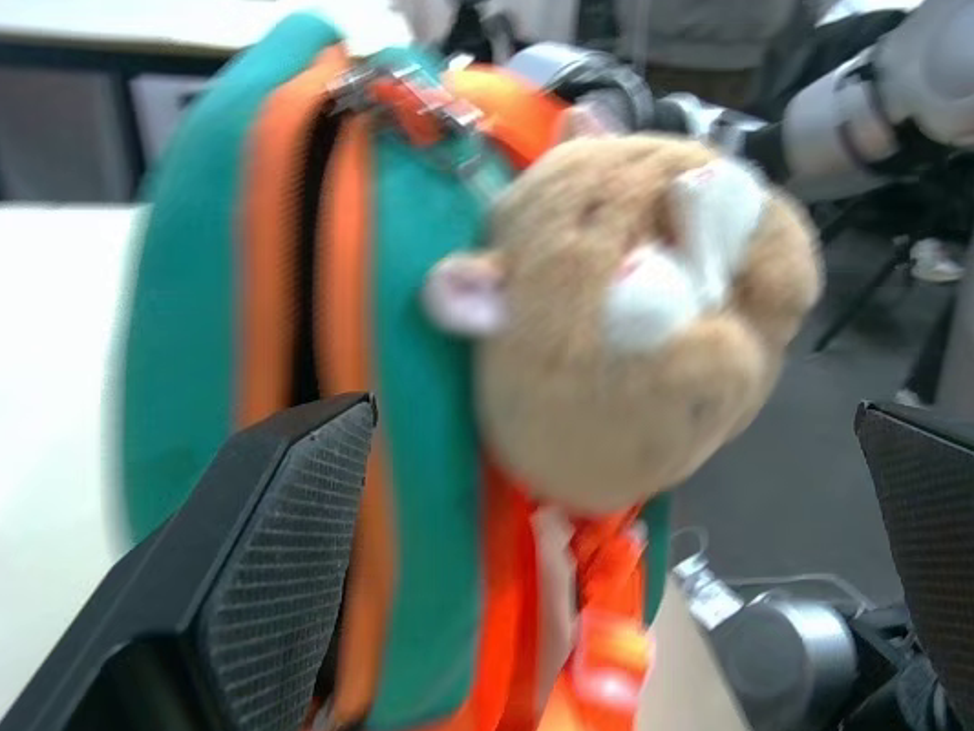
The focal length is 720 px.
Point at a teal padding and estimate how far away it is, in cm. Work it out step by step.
Pixel: (432, 218)
Opposite edges: (423, 723), (429, 151)
Apparent size = sqrt((429 - 423)^2 + (723 - 151)^2) = 572 px
Physical size: about 12.6 cm
Depth = focal length * physical size / apparent size = 720 * 12.6 / 572 = 15.9 cm
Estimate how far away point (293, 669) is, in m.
0.072
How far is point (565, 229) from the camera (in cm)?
14.5
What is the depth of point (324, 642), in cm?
8.4
